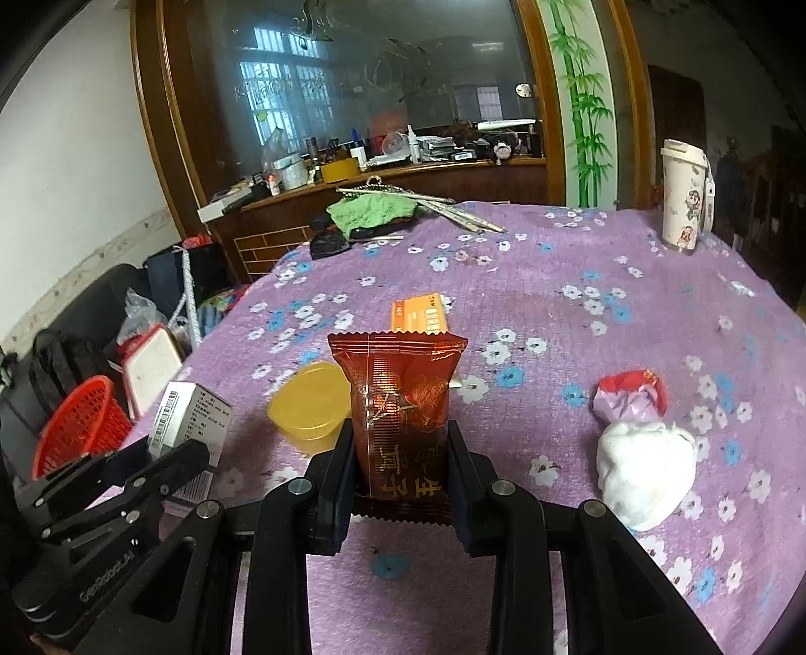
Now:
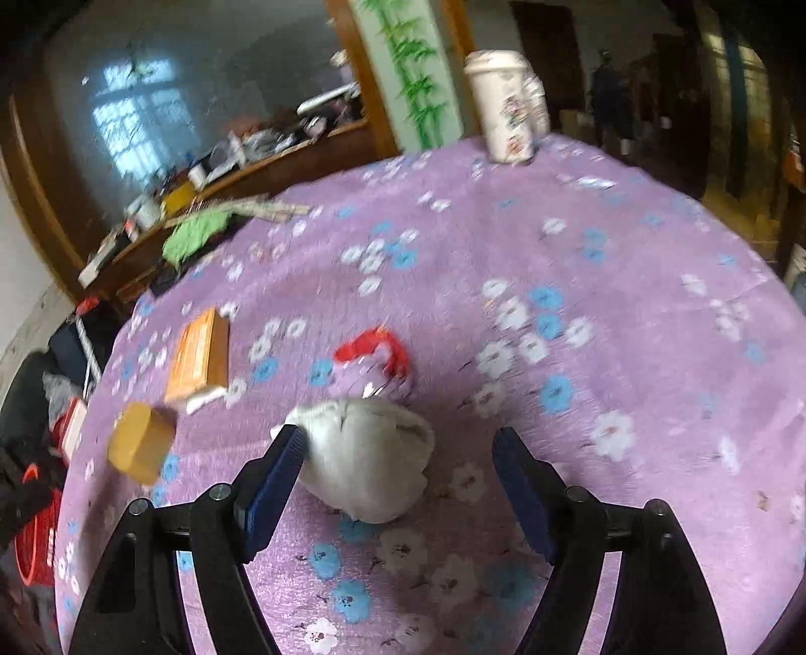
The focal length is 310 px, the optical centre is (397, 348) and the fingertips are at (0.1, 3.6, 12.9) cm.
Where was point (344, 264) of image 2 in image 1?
[567, 299]
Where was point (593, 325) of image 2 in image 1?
[752, 410]
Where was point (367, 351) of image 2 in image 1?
[633, 388]
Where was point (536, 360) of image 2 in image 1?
[723, 426]
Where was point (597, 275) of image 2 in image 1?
[753, 373]
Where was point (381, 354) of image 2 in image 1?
[650, 394]
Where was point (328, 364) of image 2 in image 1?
[579, 389]
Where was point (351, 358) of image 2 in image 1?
[615, 390]
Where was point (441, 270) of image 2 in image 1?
[653, 334]
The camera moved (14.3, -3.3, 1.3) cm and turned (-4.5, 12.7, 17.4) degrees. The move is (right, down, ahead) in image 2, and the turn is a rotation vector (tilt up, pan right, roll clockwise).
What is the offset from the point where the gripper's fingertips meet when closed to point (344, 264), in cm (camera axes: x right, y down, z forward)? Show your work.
Match in image 1: (567, 299)
Lens distortion: too large to triangulate
Depth by eye: about 30.7 cm
Right of the camera: about -5.5 cm
Down from the camera: about -8.6 cm
From the fingertips = (right, down, depth) - fingertips = (-5.5, -8.6, 30.7) - (0.1, 3.6, 12.9) = (-5.6, -12.2, 17.8) cm
Is that point where the fingertips would close? no
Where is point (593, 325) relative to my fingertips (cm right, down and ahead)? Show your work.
Match in image 1: (752, 410)
Lens distortion: too large to triangulate
Depth by eye: about 17.8 cm
Right of the camera: about 13.1 cm
Down from the camera: about -1.5 cm
From the fingertips = (right, down, depth) - fingertips = (13.1, -1.5, 17.8) - (0.1, 3.6, 12.9) = (13.0, -5.1, 4.9) cm
Is that point where the fingertips would close? no
